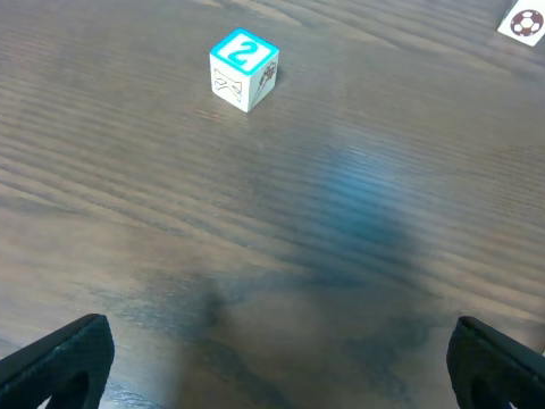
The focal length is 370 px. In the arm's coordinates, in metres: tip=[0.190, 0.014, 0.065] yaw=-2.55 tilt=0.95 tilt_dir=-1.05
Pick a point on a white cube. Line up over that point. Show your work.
White cube: pixel (243, 57)
Where the gripper would land: (256, 363)
Error right in the picture: about -0.015 m
Error up in the picture: about 0.155 m
Picture right, in the arm's axes = (cos(yaw), sin(yaw)) = (cos(-2.55), sin(-2.55)) = (-0.830, -0.558)
Picture up, in the arm's axes = (-sin(yaw), cos(yaw)) = (0.558, -0.830)
Move = error right * picture right + error up * picture up = -0.015 * (-0.830, -0.558) + 0.155 * (0.558, -0.830) = (0.099, -0.120) m
Target = tip + move = (0.190, 0.014) + (0.099, -0.120) = (0.289, -0.106) m
Distance to move = sqrt(0.099^2 + (-0.120)^2) = 0.156 m
Already lined up (within 0.02 m)? 0.156 >= 0.02, so no
